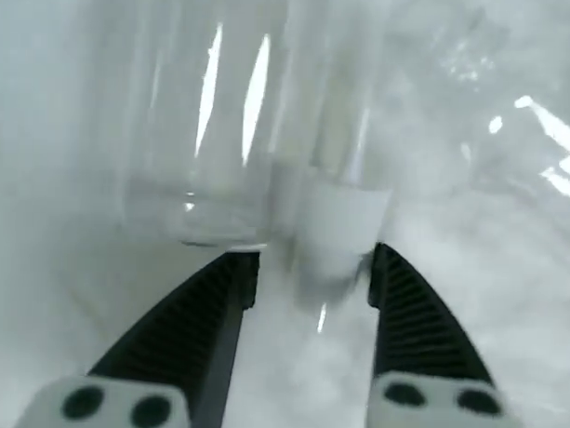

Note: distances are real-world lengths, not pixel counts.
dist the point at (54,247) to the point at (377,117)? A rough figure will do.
0.10 m
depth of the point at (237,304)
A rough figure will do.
0.12 m
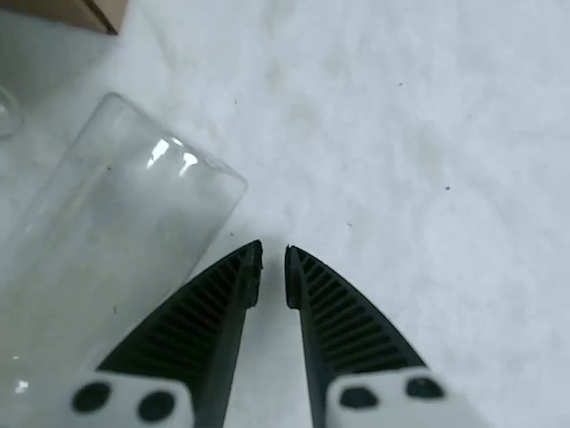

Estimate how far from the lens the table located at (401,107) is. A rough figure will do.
0.17 m
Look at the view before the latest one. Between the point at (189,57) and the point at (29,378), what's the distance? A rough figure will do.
0.12 m
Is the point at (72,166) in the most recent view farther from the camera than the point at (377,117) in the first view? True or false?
true
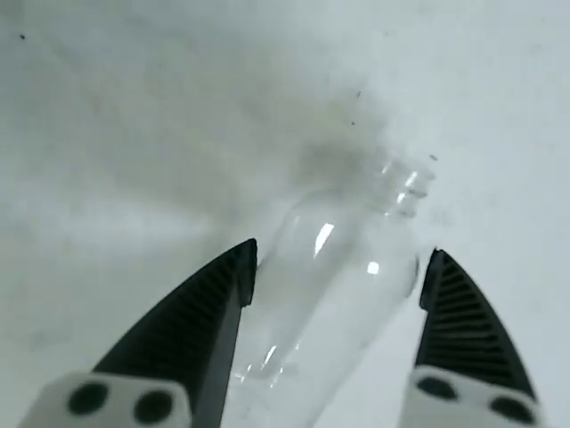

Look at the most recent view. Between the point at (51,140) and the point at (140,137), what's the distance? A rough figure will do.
0.03 m
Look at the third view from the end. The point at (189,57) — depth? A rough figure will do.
0.12 m
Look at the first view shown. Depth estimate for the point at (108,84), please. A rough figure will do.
0.12 m
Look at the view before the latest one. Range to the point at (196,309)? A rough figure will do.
0.10 m
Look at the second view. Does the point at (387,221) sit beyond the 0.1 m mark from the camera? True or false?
true
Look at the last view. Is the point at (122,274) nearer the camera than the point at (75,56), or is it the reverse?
the point at (75,56)
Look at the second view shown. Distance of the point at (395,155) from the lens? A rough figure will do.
0.17 m
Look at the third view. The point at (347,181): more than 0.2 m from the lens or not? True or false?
false
